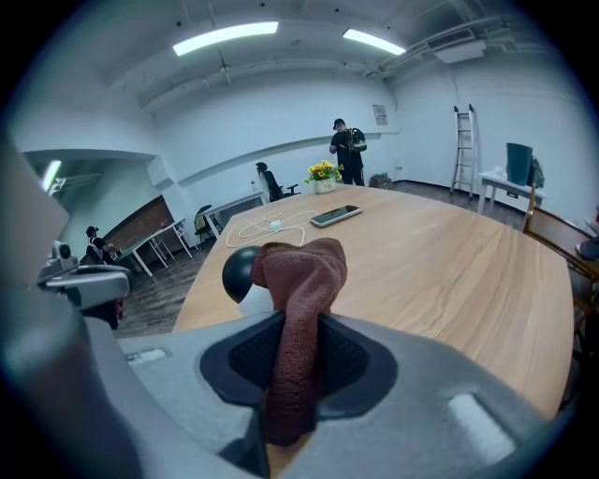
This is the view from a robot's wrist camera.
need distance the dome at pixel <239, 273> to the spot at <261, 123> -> About 3.1m.
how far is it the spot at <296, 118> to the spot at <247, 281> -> About 3.2m.
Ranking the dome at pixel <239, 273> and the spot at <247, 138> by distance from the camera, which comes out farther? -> The spot at <247, 138>.
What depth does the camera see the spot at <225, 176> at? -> About 2.4m.
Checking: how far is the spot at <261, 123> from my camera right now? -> About 2.1m.
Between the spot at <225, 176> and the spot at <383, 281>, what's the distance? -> About 3.0m.
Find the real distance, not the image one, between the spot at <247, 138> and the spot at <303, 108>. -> About 1.3m.
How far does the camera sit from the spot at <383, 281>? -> About 0.2m.
